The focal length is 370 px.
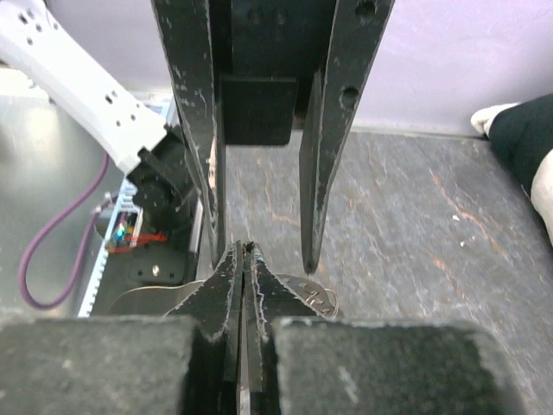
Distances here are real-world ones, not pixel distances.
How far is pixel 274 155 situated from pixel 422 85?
319 mm

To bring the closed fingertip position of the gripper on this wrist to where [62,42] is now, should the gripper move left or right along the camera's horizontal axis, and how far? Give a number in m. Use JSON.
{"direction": "left", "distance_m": 0.203}

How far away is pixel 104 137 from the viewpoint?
38.5 cm

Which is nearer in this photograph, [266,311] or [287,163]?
[266,311]

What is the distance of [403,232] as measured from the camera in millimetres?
561

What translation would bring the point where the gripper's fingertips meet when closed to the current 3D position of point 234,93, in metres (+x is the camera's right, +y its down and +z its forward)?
(-0.008, -0.072, 0.030)

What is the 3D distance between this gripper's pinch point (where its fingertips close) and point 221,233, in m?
0.024

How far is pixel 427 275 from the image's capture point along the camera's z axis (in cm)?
52.1

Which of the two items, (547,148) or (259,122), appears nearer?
(259,122)

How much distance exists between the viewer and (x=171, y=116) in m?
0.655

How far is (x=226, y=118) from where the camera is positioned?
0.192 metres

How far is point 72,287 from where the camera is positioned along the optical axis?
44.2 centimetres

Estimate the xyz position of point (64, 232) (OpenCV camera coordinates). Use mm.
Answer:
(-290, 34, 488)

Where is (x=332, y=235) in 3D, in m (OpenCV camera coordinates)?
(0.079, 0.040, 0.541)

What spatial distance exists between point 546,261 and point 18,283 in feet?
2.341

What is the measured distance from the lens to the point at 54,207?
50.9cm

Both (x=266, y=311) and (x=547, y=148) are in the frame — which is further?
(x=547, y=148)

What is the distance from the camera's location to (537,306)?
1.679 ft

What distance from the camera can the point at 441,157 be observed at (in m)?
0.669

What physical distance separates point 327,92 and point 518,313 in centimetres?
48.9

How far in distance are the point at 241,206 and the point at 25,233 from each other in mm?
299

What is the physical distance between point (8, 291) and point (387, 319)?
0.467 metres

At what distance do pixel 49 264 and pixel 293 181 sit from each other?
364mm

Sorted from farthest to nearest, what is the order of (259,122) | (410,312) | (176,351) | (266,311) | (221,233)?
(410,312) > (259,122) > (221,233) > (266,311) > (176,351)

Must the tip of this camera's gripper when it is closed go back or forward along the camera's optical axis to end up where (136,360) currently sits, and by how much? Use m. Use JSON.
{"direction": "back", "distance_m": 0.119}

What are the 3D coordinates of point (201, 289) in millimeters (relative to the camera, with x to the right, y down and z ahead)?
(-19, 21, 94)

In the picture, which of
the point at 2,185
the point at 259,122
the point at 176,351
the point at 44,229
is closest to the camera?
the point at 176,351
